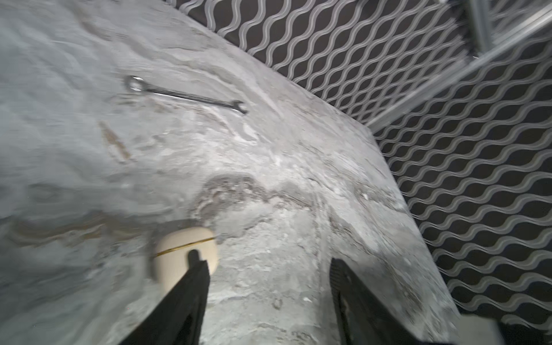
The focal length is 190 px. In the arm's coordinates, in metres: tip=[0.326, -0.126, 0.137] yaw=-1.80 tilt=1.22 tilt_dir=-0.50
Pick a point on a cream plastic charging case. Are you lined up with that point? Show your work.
Cream plastic charging case: at (187, 240)
Where the gripper would land if lowered straight down: (184, 297)
Gap right in the picture ≈ -0.015 m
Gap up in the picture ≈ 0.039 m
Picture right, in the arm's axes = (cos(yaw), sin(yaw)) = (cos(-1.80), sin(-1.80)) = (-0.227, -0.974)
Picture up, in the arm's axes = (-sin(yaw), cos(yaw)) = (0.974, -0.227)
Move = gap right × picture right + gap up × picture up = -0.015 × (-0.227, -0.974) + 0.039 × (0.974, -0.227) = (0.041, 0.006) m
Target = tip + move = (0.326, -0.126) + (0.041, 0.006) = (0.367, -0.120) m
Length of the move = √(0.041² + 0.006²) = 0.041 m
Lined up (within 0.02 m)? 0.041 ≥ 0.02, so no
